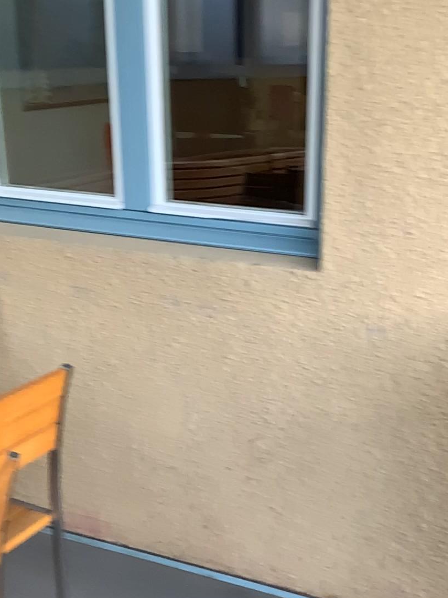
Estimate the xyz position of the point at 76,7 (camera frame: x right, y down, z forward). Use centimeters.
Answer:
(-73, -144, 443)

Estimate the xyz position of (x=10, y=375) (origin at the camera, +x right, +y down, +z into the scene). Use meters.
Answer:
(-0.69, 0.25, 2.86)

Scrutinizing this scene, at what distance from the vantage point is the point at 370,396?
2299mm

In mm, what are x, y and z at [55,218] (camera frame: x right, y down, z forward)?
(-508, -242, 2682)

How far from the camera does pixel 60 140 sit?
452 centimetres

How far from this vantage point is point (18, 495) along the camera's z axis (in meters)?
2.76

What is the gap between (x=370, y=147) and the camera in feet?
6.97

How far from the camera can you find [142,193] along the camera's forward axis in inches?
103

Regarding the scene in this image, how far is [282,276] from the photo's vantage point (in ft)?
7.64

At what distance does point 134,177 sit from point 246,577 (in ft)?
4.11

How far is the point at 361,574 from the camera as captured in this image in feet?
8.05

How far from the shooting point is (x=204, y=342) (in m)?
2.49

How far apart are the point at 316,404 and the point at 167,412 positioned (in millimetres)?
482

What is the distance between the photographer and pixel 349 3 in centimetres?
208
